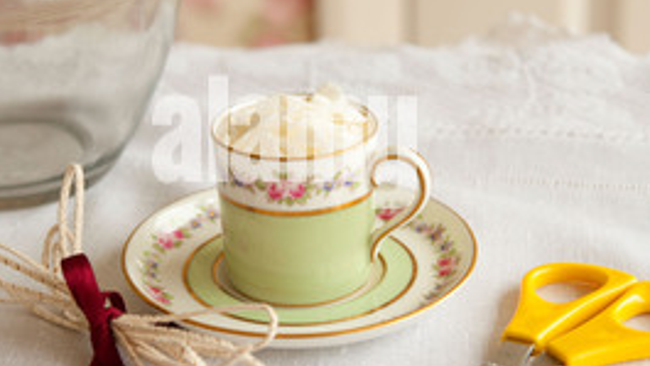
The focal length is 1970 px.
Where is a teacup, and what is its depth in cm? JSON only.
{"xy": [305, 205], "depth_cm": 69.9}
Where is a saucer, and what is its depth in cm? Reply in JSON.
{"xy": [364, 315], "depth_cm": 70.1}
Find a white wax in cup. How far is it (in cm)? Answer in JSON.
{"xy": [295, 126], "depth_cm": 70.0}
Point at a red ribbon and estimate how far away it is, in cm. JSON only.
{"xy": [96, 323], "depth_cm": 68.6}
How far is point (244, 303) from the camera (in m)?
0.717
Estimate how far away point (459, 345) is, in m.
0.703
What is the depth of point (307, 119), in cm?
70.4
